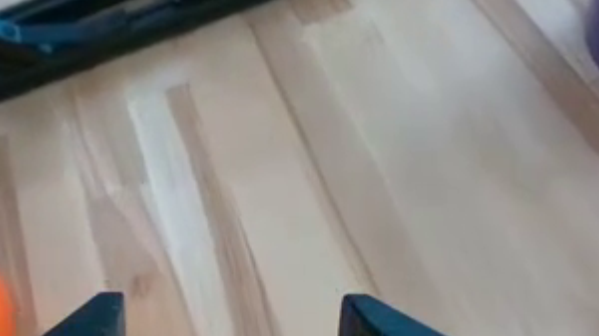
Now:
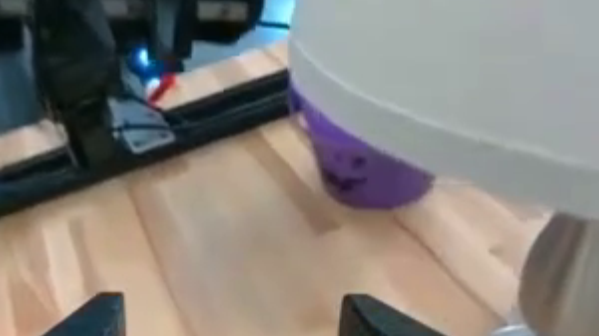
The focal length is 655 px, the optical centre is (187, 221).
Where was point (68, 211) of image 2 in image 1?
[166, 72]
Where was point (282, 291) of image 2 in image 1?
[545, 261]
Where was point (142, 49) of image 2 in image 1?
out of view
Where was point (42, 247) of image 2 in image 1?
[131, 135]
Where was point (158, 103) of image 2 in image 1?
out of view
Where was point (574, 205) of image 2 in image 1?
out of view
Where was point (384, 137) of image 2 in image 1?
out of view
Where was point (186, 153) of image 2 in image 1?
out of view
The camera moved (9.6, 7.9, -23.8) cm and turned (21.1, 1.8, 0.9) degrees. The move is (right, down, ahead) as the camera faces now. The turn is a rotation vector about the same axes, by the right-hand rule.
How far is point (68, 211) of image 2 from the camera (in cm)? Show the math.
In image 1: (166, 72)
Lens distortion: small
With the camera's turn undone = (166, 72) rotated by (-21.1, -1.8, -0.9) degrees = (145, 317)
Disparity in y = 317 - 211 = 106 px
Pixels from centre = 317 - 221 = 96 px
Depth = (focal length * move down - pixels from centre * move ahead) / disparity = (655 * 7.9 - 96 * (-23.8)) / 106 = (5174.5 - (-2284.8)) / 106 = 7459.3 / 106 = 70.4 cm
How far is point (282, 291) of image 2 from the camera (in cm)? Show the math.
In image 1: (545, 261)
Lens distortion: small
With the camera's turn undone = (545, 261) rotated by (-21.1, -1.8, -0.9) degrees = (553, 511)
Disparity in x = 553 - 282 = 271 px
Pixels from centre = 553 - 187 = 366 px
Depth = (focal length * move right - pixels from centre * move ahead) / disparity = (655 * 9.6 - 366 * (-23.8)) / 271 = (6288 - (-8710.8)) / 271 = 14998.8 / 271 = 55.3 cm
